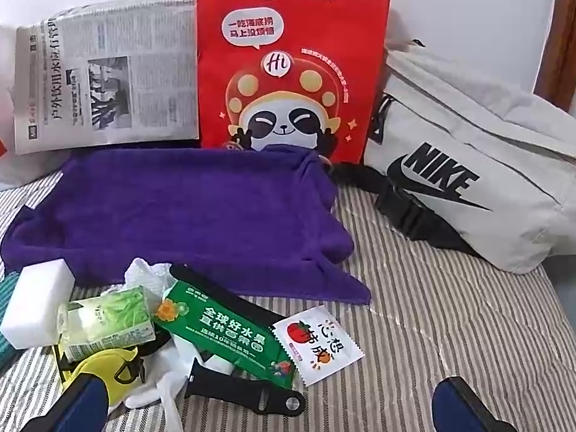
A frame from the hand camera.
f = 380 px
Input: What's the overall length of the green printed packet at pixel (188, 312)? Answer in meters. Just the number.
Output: 0.123
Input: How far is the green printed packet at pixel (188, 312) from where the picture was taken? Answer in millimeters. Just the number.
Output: 308
